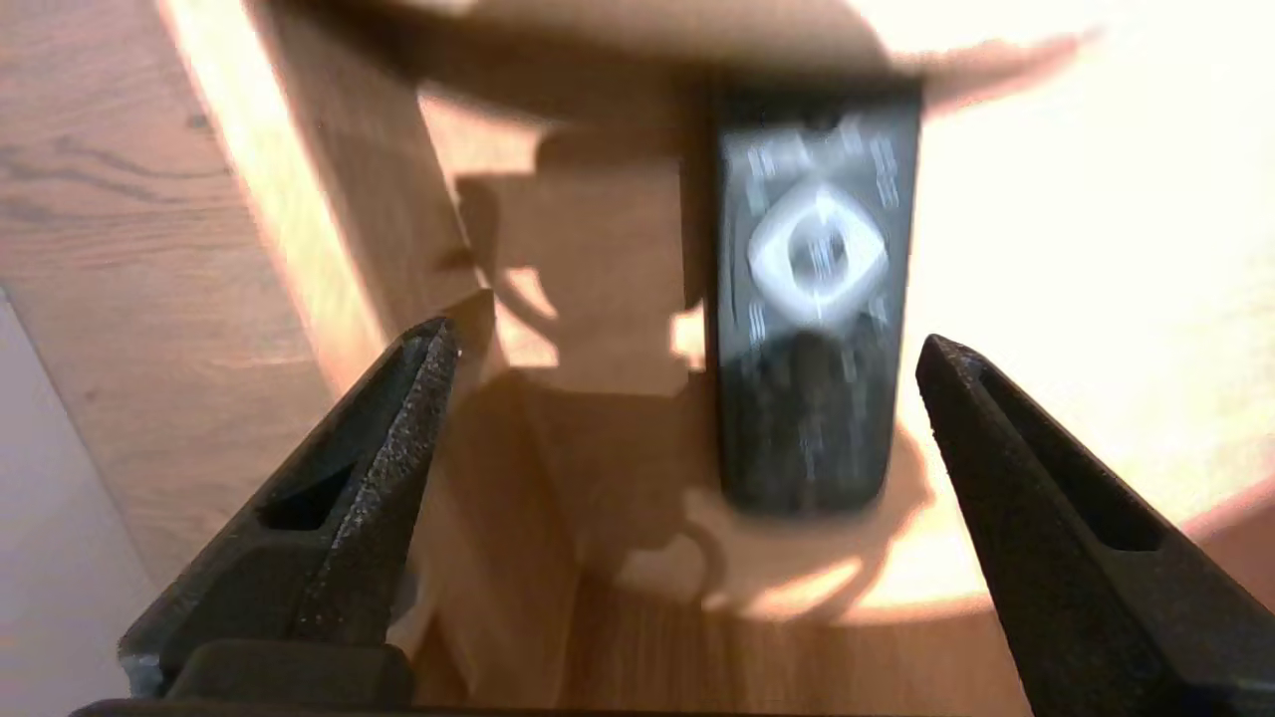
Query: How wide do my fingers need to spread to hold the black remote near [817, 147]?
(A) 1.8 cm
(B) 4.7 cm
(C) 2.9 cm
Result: B
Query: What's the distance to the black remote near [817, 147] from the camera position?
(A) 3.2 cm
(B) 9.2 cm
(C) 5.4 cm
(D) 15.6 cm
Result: D
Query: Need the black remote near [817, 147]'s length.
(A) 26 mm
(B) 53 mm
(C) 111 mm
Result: C
